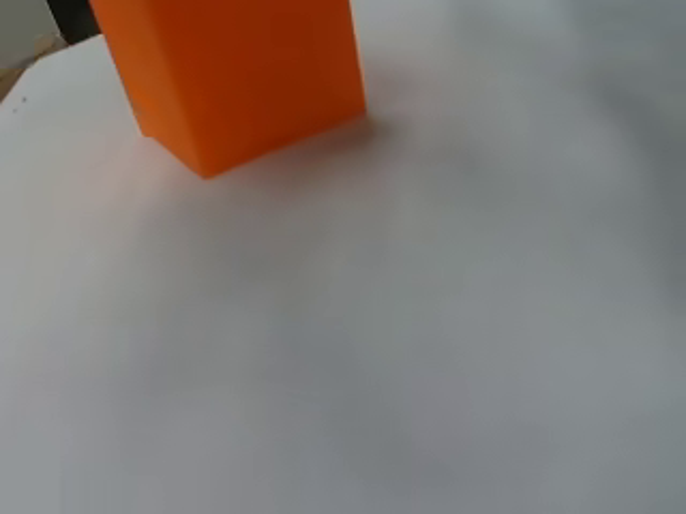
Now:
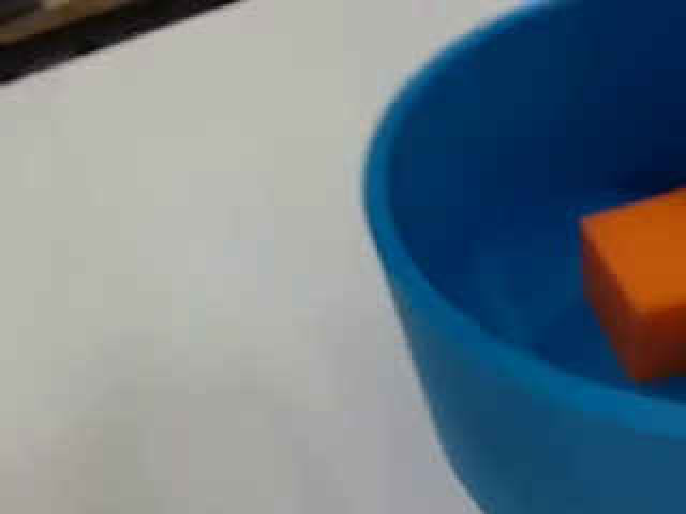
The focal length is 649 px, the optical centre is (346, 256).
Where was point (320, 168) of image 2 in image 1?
out of view
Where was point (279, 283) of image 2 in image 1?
out of view
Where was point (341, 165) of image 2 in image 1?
out of view
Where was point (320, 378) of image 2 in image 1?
out of view
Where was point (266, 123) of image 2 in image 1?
out of view
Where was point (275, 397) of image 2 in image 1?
out of view
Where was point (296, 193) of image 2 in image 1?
out of view
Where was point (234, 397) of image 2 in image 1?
out of view
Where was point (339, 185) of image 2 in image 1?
out of view
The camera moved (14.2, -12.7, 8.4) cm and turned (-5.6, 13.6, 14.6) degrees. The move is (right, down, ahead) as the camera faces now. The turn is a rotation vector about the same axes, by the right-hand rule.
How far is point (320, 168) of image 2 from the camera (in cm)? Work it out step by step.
Same point in image 1: out of view, so can't triangulate
Estimated depth ≈ 33.9 cm
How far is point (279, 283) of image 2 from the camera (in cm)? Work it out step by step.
Same point in image 1: out of view, so can't triangulate
Estimated depth ≈ 29.1 cm
